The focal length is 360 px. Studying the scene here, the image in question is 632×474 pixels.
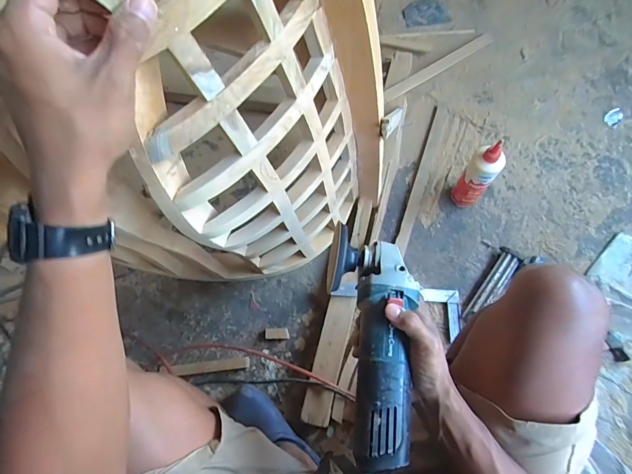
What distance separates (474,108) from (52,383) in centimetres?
105.2

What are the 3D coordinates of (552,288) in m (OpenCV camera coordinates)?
(0.251, 0.055, 0.377)

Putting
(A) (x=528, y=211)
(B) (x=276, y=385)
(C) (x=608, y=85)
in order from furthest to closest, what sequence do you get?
(C) (x=608, y=85) > (A) (x=528, y=211) > (B) (x=276, y=385)

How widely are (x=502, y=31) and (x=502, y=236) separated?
63.8cm

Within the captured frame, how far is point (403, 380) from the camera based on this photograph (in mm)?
394

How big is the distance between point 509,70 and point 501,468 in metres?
1.002

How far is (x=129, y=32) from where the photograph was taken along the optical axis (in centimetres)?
22.8

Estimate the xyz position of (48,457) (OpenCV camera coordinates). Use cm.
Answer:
(-17.3, 14.2, 23.0)

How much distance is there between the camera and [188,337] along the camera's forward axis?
32.50 inches

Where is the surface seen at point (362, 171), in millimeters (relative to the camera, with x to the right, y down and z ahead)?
(91, -128, 699)

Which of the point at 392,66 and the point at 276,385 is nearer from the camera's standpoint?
the point at 276,385

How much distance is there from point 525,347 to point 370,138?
375mm

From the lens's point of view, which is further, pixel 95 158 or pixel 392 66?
pixel 392 66

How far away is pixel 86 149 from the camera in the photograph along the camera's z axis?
0.222 m

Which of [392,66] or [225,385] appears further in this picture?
[392,66]

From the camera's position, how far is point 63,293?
232 mm

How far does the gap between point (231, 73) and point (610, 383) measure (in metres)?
0.896

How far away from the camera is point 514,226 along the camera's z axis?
2.787 feet

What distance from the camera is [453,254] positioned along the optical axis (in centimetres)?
84.3

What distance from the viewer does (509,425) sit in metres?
0.382

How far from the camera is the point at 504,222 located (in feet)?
2.805

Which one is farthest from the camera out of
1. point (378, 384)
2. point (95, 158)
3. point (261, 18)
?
point (378, 384)

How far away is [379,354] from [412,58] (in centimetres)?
89.9
